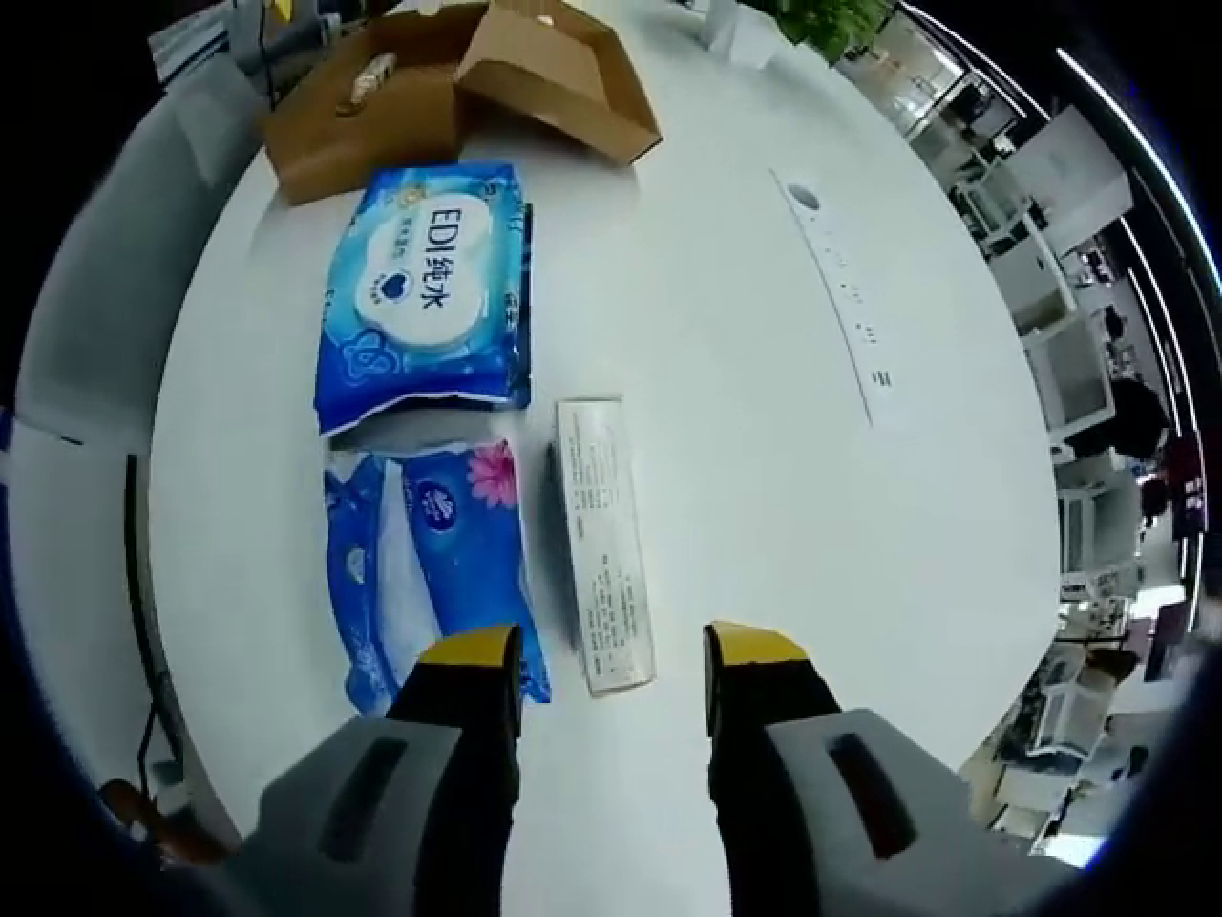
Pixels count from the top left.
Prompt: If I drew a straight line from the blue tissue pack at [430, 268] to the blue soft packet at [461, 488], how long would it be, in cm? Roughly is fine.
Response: Looks like 12cm.

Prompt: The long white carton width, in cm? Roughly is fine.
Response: Somewhere near 3cm.

